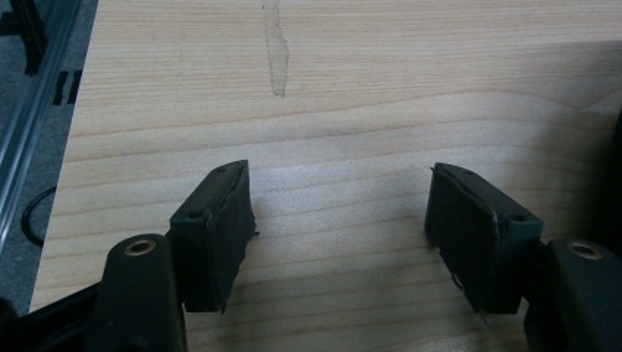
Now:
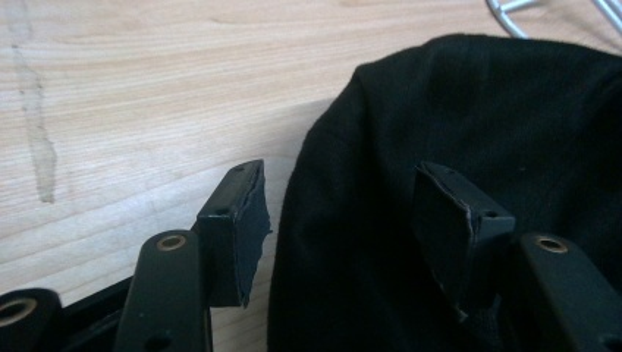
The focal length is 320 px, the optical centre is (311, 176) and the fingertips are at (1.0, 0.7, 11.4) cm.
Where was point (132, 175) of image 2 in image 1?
[364, 85]
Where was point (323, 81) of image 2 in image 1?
[591, 21]
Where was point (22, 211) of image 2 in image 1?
[255, 100]
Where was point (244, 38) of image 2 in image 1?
out of view
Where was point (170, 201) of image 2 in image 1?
[405, 120]
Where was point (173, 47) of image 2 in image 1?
out of view
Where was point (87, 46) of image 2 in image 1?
out of view
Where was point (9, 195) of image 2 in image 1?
[245, 83]
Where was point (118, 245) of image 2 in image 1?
[347, 153]
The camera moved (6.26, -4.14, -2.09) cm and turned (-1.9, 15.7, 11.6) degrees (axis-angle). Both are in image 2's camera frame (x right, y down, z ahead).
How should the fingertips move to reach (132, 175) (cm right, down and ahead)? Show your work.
Same point in image 1: (364, 85)
Lens distortion: small
Corrected for the turn = (364, 85) rotated by (1.9, -15.7, -11.6) degrees = (256, 73)
Shift in x = 256 − 132 = 124 px
Pixels from centre = 256 − 311 = -55 px
Depth = (focal length × move right − pixels from centre × move ahead) ÷ shift = (320 × 6.26 − (-55) × (-2.09)) ÷ 124 = (2003.2 − 114.95) ÷ 124 = 1888.25 ÷ 124 = 15.2 cm
Right of the camera = (x − centre x) × depth ÷ focal length = (132 − 311) × 15.2 ÷ 320 = -8.5 cm
Down from the camera = (y − centre y) × depth ÷ focal length = (175 − 176) × 15.2 ÷ 320 = 0.0 cm
Offset = (right, down, depth) − fingertips = (-8.5, 0.0, 15.2) − (1.0, 0.7, 11.4) = (-9.5, -0.7, 3.8) cm
Between the fingers? no
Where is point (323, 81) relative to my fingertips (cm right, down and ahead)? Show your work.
Same point in image 1: (591, 21)
Lens distortion: small
Corrected for the turn = (591, 21) rotated by (1.9, -15.7, -11.6) degrees = (437, -4)
Shift in x = 437 − 323 = 114 px
Pixels from centre = 437 − 311 = 126 px
Depth = (focal length × move right − pixels from centre × move ahead) ÷ shift = (320 × 6.26 − 126 × (-2.09)) ÷ 114 = (2003.2 − (-263.34)) ÷ 114 = 2266.54 ÷ 114 = 19.9 cm
Right of the camera = (x − centre x) × depth ÷ focal length = (323 − 311) × 19.9 ÷ 320 = 0.7 cm
Down from the camera = (y − centre y) × depth ÷ focal length = (81 − 176) × 19.9 ÷ 320 = -5.9 cm
Offset = (right, down, depth) − fingertips = (0.7, -5.9, 19.9) − (1.0, 0.7, 11.4) = (-0.3, -6.6, 8.5) cm
Between the fingers? no
